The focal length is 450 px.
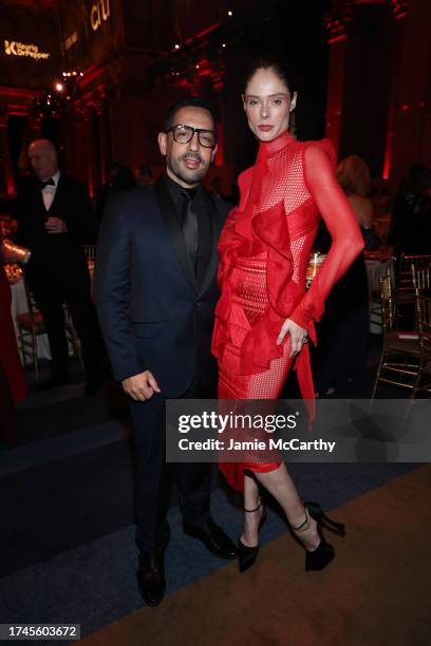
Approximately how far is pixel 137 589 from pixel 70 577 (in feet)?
1.06

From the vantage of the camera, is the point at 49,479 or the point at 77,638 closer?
the point at 77,638

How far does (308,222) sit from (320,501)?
167 centimetres

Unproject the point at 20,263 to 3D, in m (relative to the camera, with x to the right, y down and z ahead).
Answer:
(-1.62, -0.50, 3.71)

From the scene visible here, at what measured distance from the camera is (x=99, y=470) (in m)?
2.80

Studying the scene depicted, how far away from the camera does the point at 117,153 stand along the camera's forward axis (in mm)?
15227

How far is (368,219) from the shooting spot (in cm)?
384

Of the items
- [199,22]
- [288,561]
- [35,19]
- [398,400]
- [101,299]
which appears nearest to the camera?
[101,299]

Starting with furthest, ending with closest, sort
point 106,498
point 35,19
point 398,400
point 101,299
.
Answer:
1. point 35,19
2. point 398,400
3. point 106,498
4. point 101,299

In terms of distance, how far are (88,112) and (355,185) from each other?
17.1 m

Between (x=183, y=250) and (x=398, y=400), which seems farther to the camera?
(x=398, y=400)

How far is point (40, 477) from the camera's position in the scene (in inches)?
108

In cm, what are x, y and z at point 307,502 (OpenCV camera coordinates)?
(45, 87, 216)

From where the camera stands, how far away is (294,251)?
1.50m

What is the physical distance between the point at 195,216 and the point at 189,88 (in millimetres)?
13880

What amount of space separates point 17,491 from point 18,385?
111cm

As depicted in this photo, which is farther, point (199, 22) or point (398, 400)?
point (199, 22)

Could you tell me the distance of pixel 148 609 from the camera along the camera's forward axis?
182 centimetres

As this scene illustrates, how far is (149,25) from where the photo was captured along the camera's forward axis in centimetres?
1280

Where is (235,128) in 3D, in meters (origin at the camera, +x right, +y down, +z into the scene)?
(0.61, -6.04, 13.83)

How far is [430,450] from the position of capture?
2959 millimetres

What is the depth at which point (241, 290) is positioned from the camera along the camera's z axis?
162cm

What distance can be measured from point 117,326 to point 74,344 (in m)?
3.02
